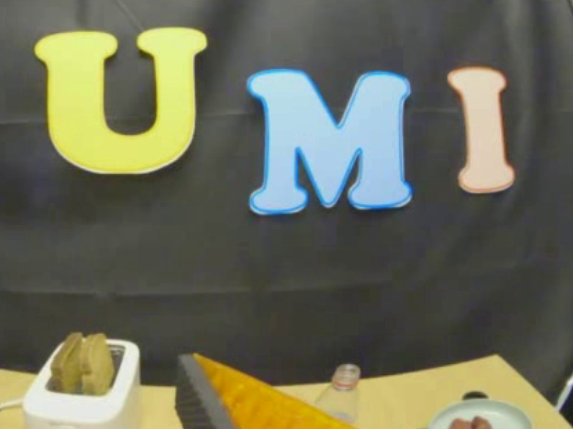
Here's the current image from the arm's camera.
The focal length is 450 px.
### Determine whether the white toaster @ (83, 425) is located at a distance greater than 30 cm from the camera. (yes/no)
yes

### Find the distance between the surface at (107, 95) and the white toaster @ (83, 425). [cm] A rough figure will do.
71 cm

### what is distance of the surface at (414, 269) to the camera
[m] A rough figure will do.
1.01 m

